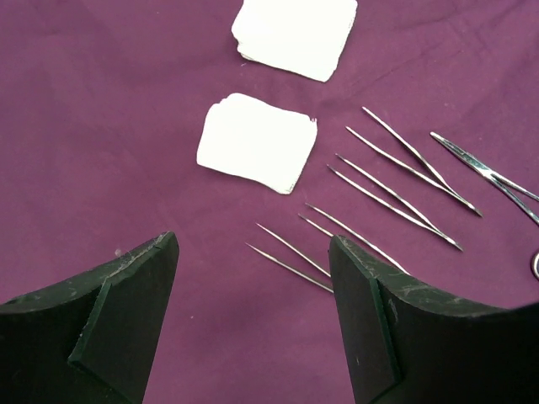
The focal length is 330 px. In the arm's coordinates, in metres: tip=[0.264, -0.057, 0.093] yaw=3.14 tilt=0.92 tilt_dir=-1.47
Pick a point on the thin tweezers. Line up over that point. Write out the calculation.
Thin tweezers: pixel (292, 269)
Going straight down, the gripper lands at: (271, 232)
Error right in the picture ≈ 0.014 m
Error up in the picture ≈ -0.025 m
Picture right, in the arm's axes = (cos(yaw), sin(yaw)) = (cos(3.14), sin(3.14)) = (-1.000, 0.002)
Picture up, in the arm's axes = (-sin(yaw), cos(yaw)) = (-0.002, -1.000)
Move = error right * picture right + error up * picture up = 0.014 * (-1.000, 0.002) + (-0.025) * (-0.002, -1.000) = (-0.014, 0.025) m
New position = tip + move = (0.264, -0.057) + (-0.014, 0.025) = (0.250, -0.032) m
Distance to move = sqrt((-0.014)^2 + 0.025^2) = 0.029 m
Lined up before moving (within 0.02 m)? 0.029 >= 0.02, so no
